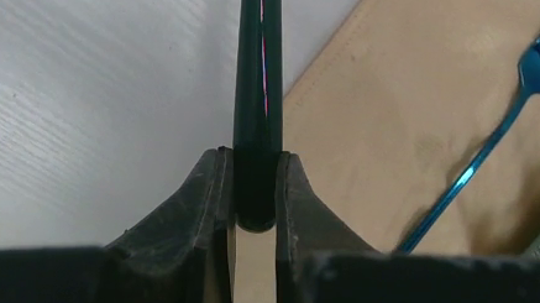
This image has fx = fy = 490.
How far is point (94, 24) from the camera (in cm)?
18.1
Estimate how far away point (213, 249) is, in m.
0.07
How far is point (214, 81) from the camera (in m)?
0.20
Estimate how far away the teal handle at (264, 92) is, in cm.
13.8
